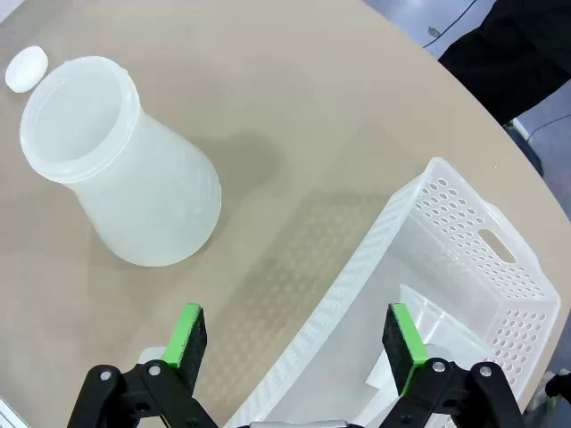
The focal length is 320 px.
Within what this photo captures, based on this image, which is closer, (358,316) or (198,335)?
(198,335)

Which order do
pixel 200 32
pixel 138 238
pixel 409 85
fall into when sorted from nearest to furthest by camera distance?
1. pixel 138 238
2. pixel 200 32
3. pixel 409 85

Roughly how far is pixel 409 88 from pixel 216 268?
0.268 meters

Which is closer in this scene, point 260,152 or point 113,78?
point 113,78

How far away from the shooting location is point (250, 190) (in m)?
0.268

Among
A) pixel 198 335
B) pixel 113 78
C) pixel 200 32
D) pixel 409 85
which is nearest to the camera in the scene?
pixel 113 78

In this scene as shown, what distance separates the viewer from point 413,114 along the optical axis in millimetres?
310

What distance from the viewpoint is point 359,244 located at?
27.9 centimetres

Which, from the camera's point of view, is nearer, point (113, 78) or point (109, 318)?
point (113, 78)

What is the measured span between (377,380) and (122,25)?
436 millimetres

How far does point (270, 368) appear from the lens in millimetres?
252

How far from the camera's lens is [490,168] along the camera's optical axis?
32.2cm

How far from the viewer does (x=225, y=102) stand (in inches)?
10.81

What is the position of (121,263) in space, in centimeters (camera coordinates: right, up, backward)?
(-13.6, -3.7, -24.1)

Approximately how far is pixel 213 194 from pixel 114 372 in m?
0.173

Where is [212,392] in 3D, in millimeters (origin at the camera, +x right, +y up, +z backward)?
(-62, -146, -239)

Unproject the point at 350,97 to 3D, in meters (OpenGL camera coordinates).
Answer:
(0.062, 0.118, -0.298)

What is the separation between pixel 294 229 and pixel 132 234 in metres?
0.136

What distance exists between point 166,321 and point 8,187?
205 millimetres

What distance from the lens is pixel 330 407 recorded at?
0.254m

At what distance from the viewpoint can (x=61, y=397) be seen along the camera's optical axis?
0.691 feet

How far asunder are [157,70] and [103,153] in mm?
219

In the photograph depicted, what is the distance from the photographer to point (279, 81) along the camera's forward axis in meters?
0.287
